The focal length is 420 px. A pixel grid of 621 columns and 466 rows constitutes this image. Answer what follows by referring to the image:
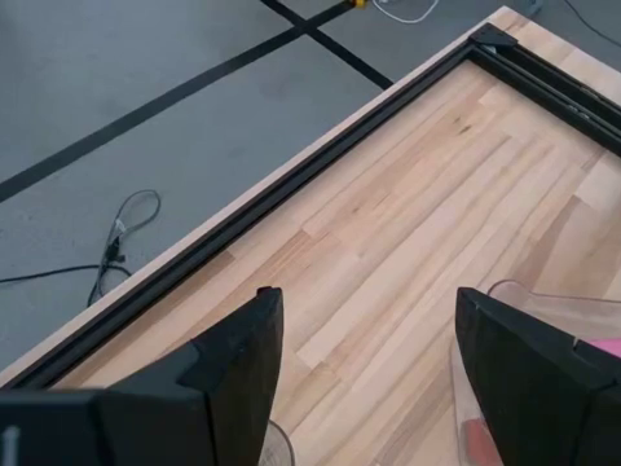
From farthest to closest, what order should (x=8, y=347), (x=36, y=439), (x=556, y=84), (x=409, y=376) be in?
1. (x=8, y=347)
2. (x=556, y=84)
3. (x=409, y=376)
4. (x=36, y=439)

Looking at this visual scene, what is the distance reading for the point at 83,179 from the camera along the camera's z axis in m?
1.49

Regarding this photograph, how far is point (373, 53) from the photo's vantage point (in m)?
1.95

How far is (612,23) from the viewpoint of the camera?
2256mm

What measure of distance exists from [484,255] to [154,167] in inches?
52.33

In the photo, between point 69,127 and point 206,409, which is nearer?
point 206,409

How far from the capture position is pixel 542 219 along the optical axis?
1.668ft

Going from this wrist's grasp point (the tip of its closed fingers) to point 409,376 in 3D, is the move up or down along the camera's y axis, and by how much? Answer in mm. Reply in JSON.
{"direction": "down", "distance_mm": 120}

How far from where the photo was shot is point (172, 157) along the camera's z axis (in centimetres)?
156.5

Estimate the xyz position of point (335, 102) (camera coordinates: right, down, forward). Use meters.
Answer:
(0.109, -0.548, 1.769)

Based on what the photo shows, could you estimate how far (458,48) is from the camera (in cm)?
64.0

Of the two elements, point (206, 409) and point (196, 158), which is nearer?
point (206, 409)

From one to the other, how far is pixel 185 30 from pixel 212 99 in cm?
45.7

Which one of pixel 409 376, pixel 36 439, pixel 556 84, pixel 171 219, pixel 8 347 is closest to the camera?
pixel 36 439

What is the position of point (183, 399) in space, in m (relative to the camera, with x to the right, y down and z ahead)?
(-0.016, 0.021, 0.055)

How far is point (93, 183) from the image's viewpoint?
1.48 meters

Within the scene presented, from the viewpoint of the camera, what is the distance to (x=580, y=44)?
212.8 centimetres

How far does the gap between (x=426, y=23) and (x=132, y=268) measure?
181.0 cm

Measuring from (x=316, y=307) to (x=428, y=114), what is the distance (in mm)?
330

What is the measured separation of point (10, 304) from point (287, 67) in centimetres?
134.9

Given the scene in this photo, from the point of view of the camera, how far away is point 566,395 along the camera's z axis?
2.41 inches

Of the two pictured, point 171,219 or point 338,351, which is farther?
point 171,219

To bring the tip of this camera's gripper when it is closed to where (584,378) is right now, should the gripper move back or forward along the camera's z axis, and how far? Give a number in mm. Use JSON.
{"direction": "back", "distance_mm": 50}

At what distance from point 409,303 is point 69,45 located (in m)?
1.96

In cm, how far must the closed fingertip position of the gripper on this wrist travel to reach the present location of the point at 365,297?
33.9

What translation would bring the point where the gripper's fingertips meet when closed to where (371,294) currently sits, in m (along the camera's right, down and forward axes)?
(0.049, 0.045, 0.334)

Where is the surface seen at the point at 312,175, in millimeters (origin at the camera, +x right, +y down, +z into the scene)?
(3, -69, 510)
